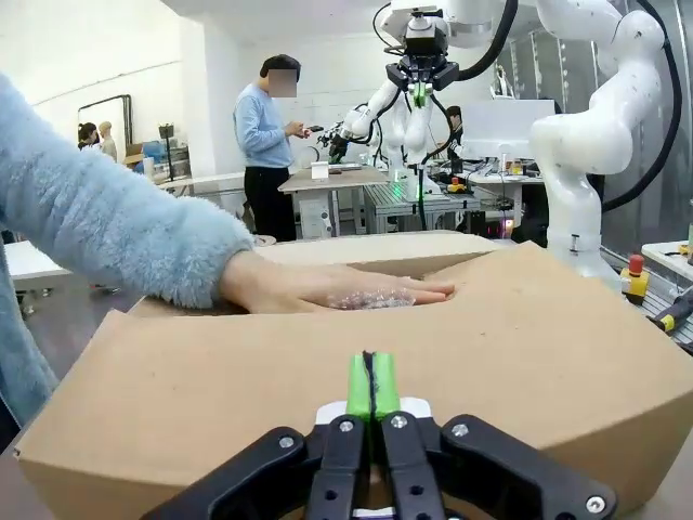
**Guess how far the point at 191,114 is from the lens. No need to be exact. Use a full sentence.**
The photo places the point at 191,114 at a depth of 3732mm.

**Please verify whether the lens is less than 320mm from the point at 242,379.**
yes

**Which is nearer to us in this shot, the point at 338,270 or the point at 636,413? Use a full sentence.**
Out of the point at 338,270 and the point at 636,413, closest to the camera is the point at 636,413.

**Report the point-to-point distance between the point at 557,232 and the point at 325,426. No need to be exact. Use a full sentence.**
The direct distance between the point at 557,232 and the point at 325,426 works out to 695mm.

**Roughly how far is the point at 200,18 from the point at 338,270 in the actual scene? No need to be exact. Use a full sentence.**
The direct distance between the point at 200,18 and the point at 338,270 works out to 4216mm.

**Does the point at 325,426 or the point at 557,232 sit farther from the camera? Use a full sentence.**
Seen from the camera, of the point at 325,426 and the point at 557,232 the further one is the point at 557,232.

